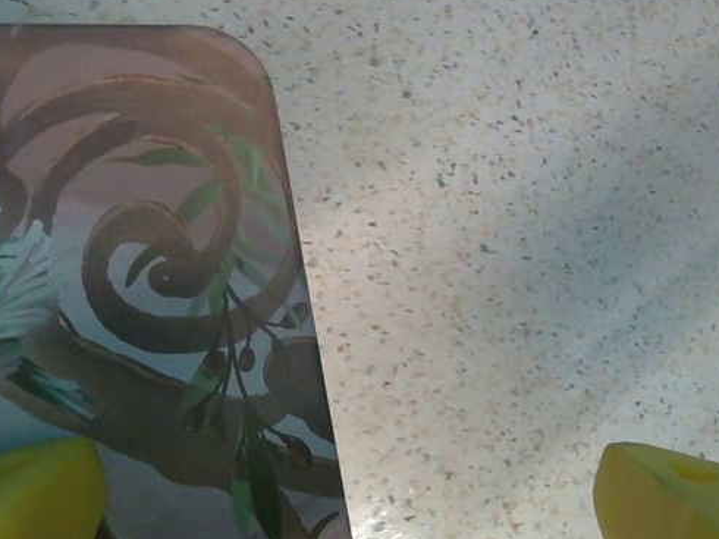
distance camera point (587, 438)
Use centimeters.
23.9
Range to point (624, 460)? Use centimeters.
8.6
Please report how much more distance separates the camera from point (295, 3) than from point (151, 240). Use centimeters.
10.6
